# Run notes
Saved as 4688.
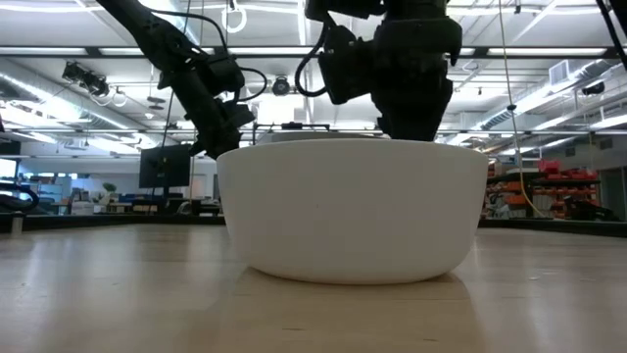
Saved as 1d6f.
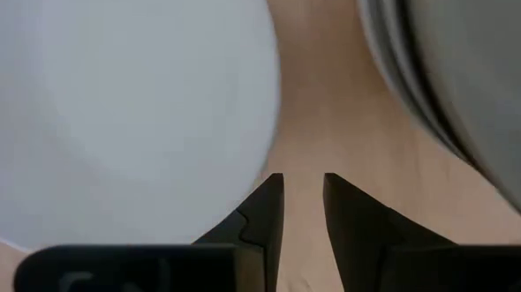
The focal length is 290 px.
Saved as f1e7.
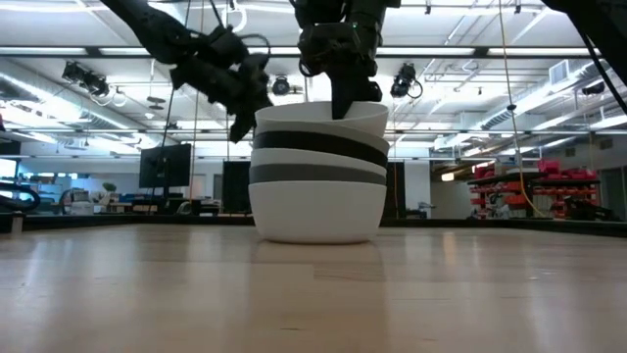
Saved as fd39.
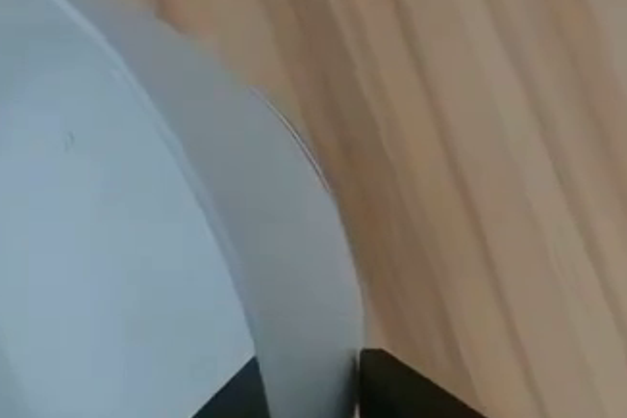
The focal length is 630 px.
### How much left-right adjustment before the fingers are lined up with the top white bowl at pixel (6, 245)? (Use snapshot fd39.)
left 7.8 cm

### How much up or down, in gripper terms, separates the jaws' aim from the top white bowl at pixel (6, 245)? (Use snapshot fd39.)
up 0.5 cm

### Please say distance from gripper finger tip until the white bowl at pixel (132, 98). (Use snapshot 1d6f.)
11.3 cm

